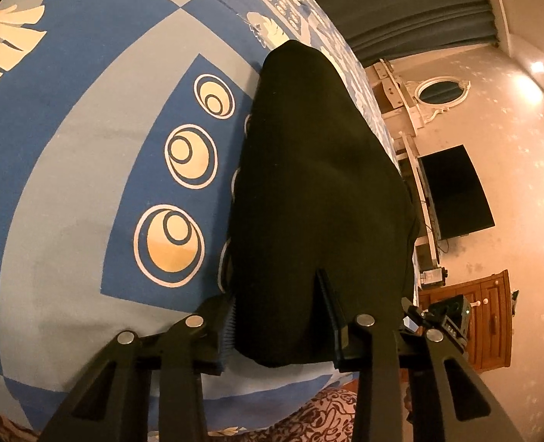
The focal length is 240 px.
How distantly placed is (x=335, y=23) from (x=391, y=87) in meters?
1.047

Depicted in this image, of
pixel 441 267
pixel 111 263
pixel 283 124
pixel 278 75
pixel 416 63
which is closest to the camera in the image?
pixel 111 263

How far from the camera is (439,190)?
1588 millimetres

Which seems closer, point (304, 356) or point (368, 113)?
point (304, 356)

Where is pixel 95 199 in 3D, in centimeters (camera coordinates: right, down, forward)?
(-6.7, -0.8, 7.0)

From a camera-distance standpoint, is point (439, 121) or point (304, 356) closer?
point (304, 356)

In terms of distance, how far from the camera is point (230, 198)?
0.128 metres

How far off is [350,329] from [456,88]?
3262 millimetres

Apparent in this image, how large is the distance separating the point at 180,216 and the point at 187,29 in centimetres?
14.3

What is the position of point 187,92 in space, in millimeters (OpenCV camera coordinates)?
(-50, -75, 117)

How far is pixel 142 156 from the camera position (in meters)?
0.090

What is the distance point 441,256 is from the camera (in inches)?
62.74

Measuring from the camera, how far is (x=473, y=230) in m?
1.276

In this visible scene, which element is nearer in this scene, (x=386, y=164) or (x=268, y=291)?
(x=268, y=291)

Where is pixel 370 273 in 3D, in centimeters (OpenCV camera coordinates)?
(6.5, 3.5, 14.3)

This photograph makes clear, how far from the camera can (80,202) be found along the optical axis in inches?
2.55

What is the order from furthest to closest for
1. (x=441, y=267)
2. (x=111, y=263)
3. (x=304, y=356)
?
(x=441, y=267), (x=304, y=356), (x=111, y=263)

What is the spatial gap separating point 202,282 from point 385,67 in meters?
3.156

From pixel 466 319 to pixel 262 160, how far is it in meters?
0.369

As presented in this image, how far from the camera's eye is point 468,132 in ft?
5.475

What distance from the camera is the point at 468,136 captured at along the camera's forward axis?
166.5 centimetres

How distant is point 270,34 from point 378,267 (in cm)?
29.8

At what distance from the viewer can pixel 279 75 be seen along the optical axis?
0.154 m
